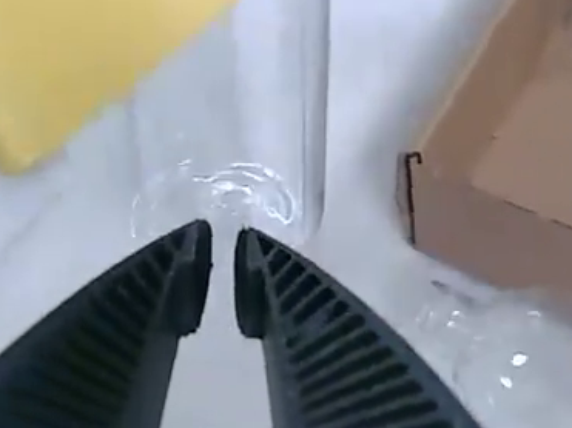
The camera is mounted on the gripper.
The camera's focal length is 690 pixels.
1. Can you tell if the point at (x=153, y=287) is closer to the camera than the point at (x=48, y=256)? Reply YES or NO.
YES.
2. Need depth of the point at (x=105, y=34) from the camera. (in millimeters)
74
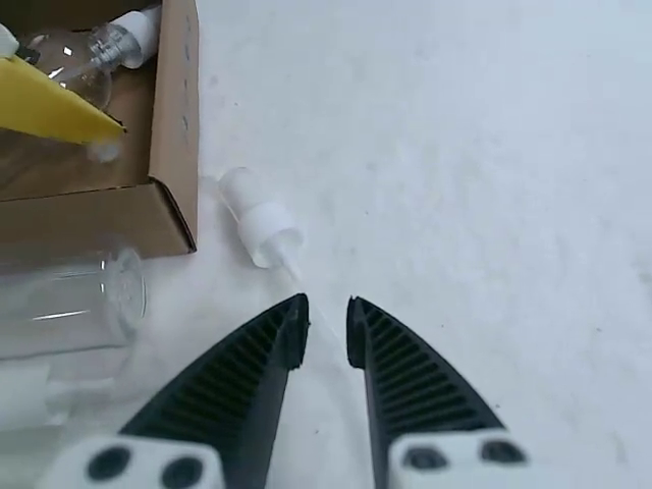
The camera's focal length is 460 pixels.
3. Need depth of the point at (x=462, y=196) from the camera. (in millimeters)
225
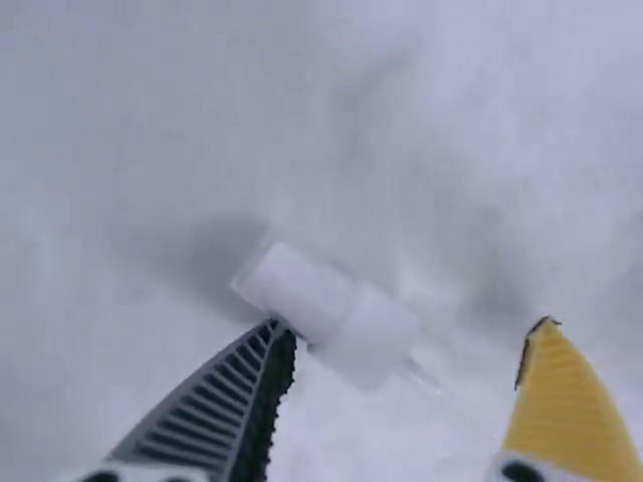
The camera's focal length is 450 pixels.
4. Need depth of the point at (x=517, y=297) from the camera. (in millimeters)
135
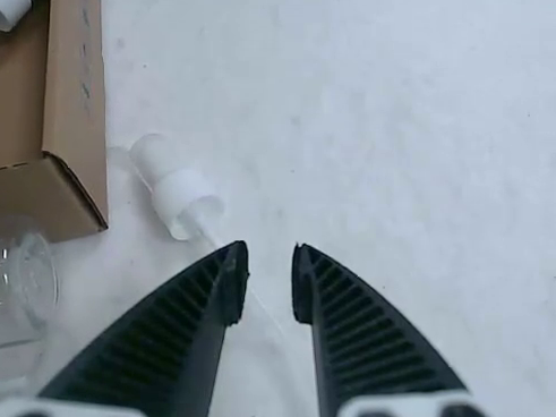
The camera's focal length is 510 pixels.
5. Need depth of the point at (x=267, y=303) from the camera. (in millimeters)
191
